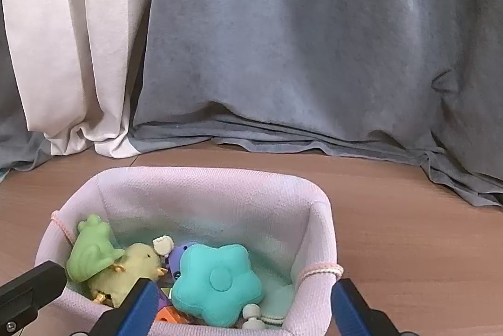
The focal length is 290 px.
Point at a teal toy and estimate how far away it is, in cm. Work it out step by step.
Position in the image: (218, 282)
Edge pixels: (173, 285), (262, 286)
Apparent size = sqrt((262 - 173)^2 + (286 - 285)^2) = 89 px
Actual size ≈ 7.5 cm
Distance = focal length * actual size / apparent size = 290 * 7.5 / 89 = 24.4 cm
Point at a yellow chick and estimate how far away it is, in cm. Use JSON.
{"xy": [114, 282], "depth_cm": 21.3}
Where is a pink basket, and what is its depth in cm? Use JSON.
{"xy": [280, 216], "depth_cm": 22.7}
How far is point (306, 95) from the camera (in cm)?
42.3
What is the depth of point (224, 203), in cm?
24.3
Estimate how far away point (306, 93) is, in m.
0.42
